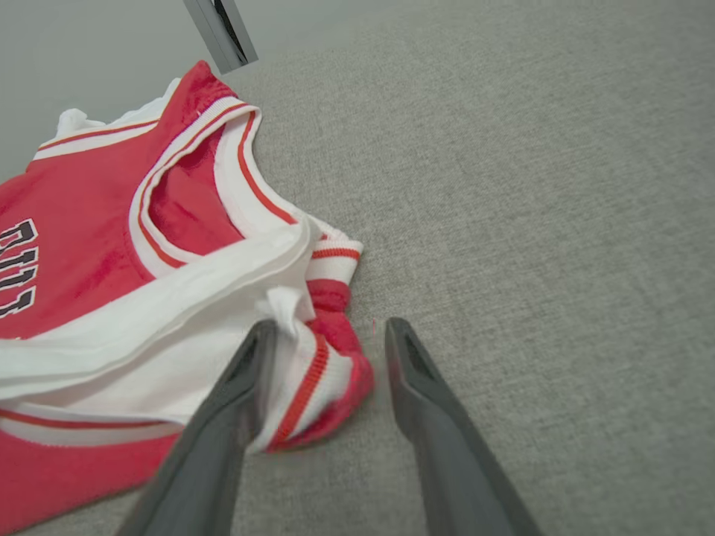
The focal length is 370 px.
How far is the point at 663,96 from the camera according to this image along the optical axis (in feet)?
0.496

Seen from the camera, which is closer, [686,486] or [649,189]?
[686,486]

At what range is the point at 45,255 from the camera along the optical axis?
17.6 cm

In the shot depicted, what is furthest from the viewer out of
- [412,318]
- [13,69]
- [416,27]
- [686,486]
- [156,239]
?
[13,69]

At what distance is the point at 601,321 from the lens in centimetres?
10.2

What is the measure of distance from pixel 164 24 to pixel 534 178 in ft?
1.915

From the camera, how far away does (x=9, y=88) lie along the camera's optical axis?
0.503m

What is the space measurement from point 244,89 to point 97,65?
17.43 inches

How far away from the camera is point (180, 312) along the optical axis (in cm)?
10.0

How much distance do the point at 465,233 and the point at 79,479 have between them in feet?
0.468

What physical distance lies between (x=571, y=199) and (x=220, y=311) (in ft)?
0.387

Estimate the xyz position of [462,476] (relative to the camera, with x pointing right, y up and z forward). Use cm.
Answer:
(1.8, -3.5, 6.3)

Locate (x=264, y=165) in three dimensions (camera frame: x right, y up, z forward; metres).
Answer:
(-0.046, 0.051, 0.180)

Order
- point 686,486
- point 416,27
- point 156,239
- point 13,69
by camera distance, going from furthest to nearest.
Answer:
point 13,69
point 416,27
point 156,239
point 686,486

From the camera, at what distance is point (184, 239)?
15.3 cm

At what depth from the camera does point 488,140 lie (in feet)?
0.509

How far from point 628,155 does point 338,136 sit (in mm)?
116

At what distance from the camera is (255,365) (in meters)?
0.082

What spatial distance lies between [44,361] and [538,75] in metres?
0.224

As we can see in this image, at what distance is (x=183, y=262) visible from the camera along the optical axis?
0.141 metres

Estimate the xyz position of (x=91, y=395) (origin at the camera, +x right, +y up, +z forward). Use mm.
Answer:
(-76, -37, 98)

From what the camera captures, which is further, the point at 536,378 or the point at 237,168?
the point at 237,168
